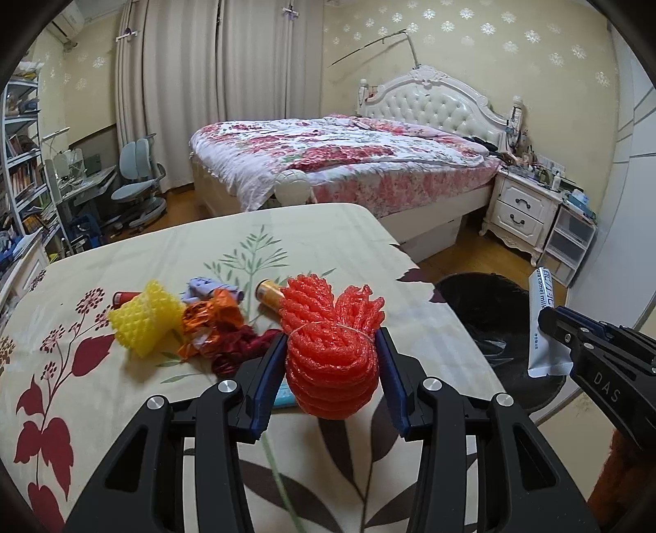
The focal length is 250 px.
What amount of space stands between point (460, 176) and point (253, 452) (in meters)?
1.386

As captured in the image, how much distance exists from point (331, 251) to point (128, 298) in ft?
0.824

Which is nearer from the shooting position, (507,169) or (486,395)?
(486,395)

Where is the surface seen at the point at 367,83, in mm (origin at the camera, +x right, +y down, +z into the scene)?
(448, -2289, 2343)

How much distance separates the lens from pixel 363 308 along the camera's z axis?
11.8 cm

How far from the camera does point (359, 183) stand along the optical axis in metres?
0.748

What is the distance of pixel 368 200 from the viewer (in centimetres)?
81.2

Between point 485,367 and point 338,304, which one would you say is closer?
point 338,304

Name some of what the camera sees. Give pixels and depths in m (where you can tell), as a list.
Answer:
- red foam net (332, 353)
- bench (132, 407): 0.137 m
- dark red wrapper (242, 349): 0.173 m
- brown bottle (268, 293): 0.223 m
- yellow foam net (143, 322)

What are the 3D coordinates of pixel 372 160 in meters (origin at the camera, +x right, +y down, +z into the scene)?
(0.151, -0.402, 0.806)

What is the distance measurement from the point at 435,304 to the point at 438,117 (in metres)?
2.379

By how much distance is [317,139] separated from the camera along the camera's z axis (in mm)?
1022

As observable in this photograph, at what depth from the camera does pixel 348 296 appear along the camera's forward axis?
0.413 ft

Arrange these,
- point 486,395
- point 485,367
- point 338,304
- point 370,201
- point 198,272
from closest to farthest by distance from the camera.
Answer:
point 338,304 → point 486,395 → point 485,367 → point 198,272 → point 370,201

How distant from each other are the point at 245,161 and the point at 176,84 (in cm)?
222.5

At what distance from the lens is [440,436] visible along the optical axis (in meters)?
0.051

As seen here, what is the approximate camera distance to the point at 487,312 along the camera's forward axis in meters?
0.417

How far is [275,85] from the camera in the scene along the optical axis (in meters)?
2.301
